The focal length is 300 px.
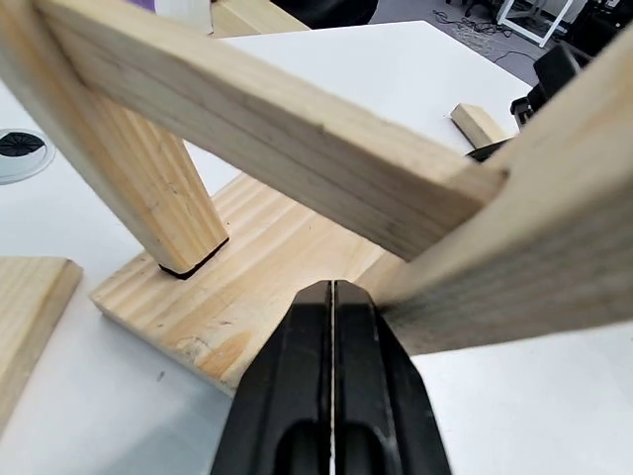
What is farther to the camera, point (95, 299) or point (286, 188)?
point (95, 299)

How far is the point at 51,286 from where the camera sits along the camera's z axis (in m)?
0.160

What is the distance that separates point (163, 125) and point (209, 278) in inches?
4.11

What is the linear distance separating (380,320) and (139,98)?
0.078 metres

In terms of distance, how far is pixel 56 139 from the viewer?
9.7 cm

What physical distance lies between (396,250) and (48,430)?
175mm

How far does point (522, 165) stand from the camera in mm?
57

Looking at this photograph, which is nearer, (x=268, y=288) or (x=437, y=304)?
(x=437, y=304)

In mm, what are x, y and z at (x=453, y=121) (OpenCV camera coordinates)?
(167, -182, 393)

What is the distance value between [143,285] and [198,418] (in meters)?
0.073

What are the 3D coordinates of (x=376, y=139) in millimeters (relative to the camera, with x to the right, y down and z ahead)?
(9, -21, 51)

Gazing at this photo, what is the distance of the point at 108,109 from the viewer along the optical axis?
0.304 feet

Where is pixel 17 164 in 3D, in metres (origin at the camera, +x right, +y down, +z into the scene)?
(-0.219, -0.068, 0.210)

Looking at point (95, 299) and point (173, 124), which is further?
point (95, 299)

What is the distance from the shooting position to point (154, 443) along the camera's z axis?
14.0cm

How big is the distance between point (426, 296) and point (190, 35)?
0.069 m

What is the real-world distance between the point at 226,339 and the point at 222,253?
2.05 inches

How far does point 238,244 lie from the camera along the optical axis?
18.1 cm

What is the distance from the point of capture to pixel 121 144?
10.2 cm

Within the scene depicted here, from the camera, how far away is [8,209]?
7.46 inches

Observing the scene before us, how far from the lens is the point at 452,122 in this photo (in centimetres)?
39.1
